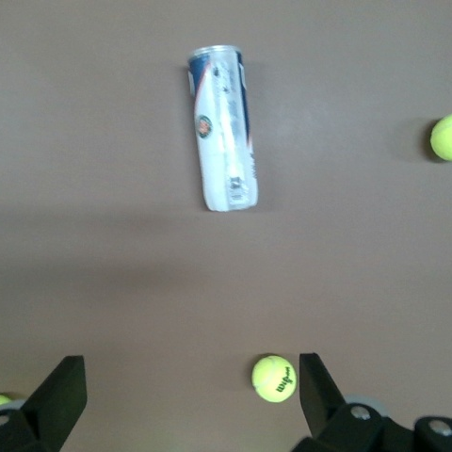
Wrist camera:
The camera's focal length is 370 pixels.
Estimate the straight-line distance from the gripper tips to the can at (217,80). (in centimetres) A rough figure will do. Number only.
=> 39
